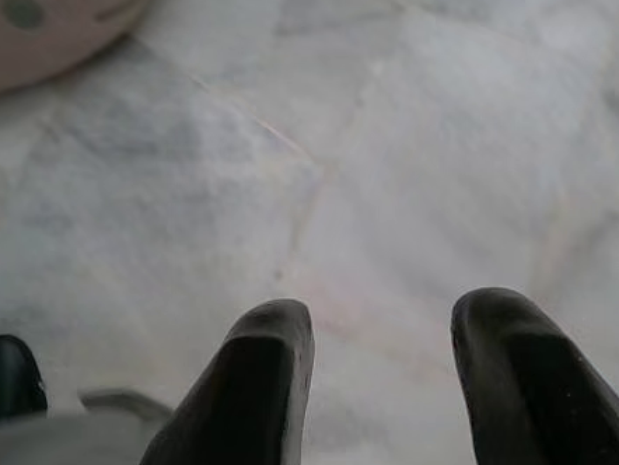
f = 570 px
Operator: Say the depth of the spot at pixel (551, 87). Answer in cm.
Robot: Approximately 64.5 cm.
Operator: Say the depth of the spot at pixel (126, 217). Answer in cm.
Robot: Approximately 64.3 cm.
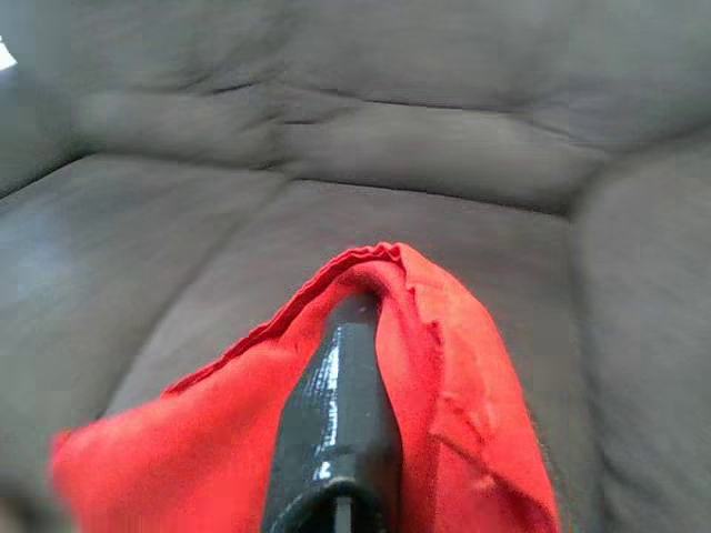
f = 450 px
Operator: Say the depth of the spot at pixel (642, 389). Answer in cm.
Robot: Approximately 34.9 cm.
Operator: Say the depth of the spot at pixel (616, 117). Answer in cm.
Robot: Approximately 55.1 cm.
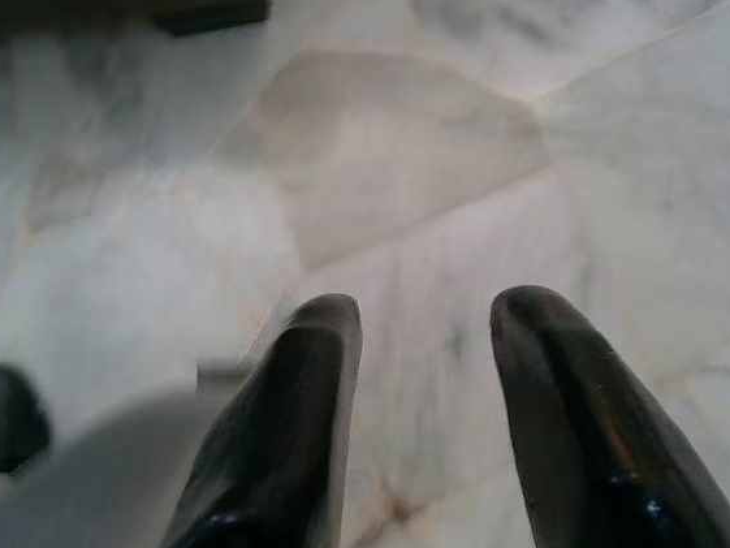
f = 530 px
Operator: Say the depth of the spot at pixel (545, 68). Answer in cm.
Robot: Approximately 67.0 cm.
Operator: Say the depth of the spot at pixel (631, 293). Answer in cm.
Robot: Approximately 66.8 cm.
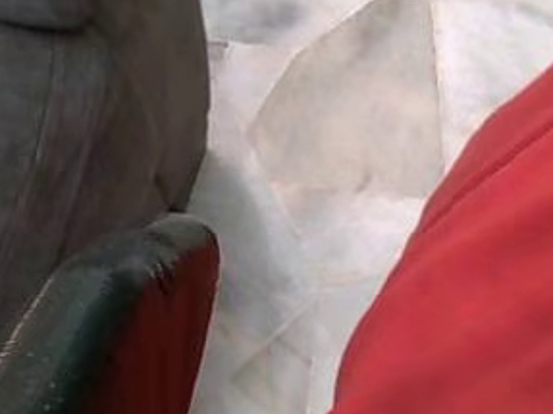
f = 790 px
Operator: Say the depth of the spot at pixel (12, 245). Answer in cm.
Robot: Approximately 53.4 cm.
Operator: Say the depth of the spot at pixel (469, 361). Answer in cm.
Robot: Approximately 10.3 cm.
